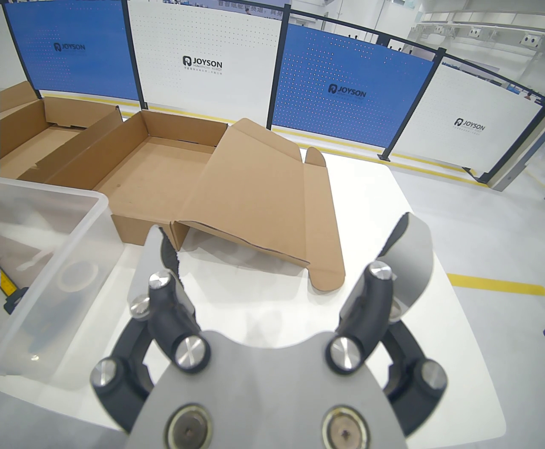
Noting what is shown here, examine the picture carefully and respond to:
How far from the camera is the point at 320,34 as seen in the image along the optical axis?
5.682 ft

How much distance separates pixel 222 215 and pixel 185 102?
99.50 inches

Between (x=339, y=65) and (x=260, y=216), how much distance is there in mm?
2215

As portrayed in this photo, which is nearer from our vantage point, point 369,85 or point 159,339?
point 159,339

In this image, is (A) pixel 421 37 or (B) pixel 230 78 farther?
(A) pixel 421 37

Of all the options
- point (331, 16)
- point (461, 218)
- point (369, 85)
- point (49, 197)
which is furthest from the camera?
point (331, 16)

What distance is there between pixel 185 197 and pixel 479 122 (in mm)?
3049

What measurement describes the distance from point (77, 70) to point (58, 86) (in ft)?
1.341

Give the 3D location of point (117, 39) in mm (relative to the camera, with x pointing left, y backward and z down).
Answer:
(1536, -1851, -1756)

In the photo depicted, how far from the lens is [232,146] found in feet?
1.389

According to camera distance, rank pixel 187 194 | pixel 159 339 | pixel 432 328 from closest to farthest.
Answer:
pixel 159 339 → pixel 432 328 → pixel 187 194

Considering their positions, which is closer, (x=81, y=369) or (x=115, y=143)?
(x=81, y=369)

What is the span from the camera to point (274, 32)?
1.764m

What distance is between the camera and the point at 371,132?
228.6 cm

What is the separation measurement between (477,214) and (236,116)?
2689mm

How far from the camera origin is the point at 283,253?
0.289 metres

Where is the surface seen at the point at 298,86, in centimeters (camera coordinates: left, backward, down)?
(-27.0, -205.4, -132.0)

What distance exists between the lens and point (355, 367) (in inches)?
2.10

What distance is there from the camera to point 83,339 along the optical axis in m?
0.214

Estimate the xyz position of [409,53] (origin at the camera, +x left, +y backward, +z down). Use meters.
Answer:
(-1.293, -1.795, -1.527)

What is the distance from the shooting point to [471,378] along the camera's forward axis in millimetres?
245

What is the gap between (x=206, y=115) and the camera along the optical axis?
2.358 meters

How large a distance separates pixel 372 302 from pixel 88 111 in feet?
2.231
